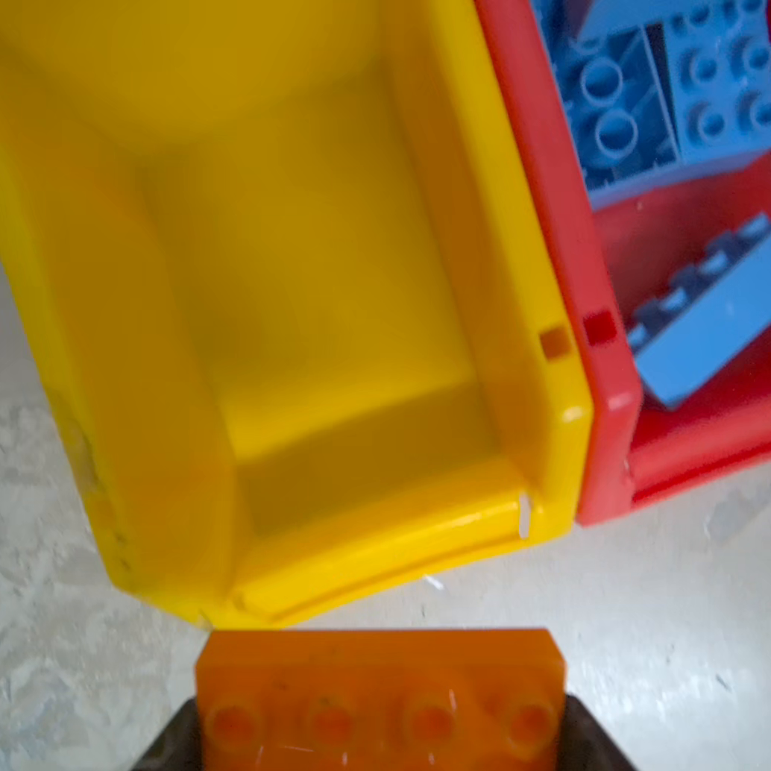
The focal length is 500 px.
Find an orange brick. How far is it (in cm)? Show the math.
Pixel: (356, 728)
Edges: (203, 734), (557, 730)
Size in pixels = sqrt((557 - 203)**2 + (734 - 730)**2) = 354 px
Real size ~ 6.1 cm
Depth = focal length * real size / size in pixels = 500 * 6.1 / 354 = 8.6 cm
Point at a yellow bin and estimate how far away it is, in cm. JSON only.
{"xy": [252, 184], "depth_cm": 18.8}
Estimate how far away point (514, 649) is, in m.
0.09
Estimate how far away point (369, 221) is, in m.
0.19
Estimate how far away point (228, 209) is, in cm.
19.0
